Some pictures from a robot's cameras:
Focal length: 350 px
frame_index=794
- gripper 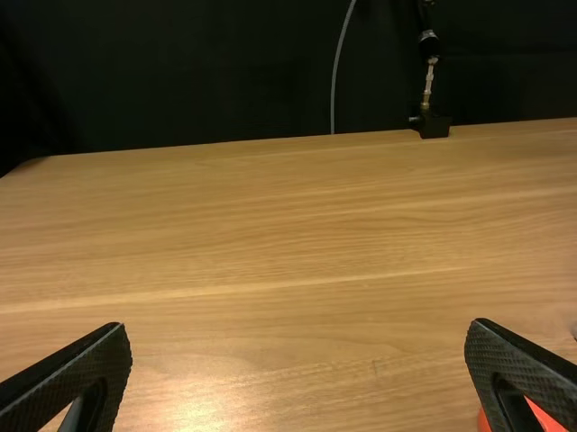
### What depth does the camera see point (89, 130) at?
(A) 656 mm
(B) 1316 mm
(A) 656 mm

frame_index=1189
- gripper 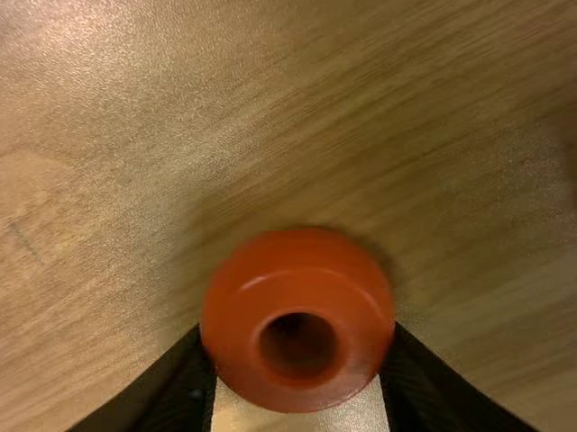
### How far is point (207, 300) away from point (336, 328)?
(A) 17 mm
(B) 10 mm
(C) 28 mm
(C) 28 mm

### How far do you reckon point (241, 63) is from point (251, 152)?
18 mm.

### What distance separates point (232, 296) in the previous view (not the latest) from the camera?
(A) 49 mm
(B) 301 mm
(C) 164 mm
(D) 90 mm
(B) 301 mm

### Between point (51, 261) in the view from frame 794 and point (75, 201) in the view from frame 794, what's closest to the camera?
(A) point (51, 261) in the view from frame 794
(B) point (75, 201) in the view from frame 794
(A) point (51, 261) in the view from frame 794

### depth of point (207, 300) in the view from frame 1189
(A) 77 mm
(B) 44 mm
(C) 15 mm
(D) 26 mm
(A) 77 mm

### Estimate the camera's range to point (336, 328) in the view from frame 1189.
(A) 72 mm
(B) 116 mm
(A) 72 mm

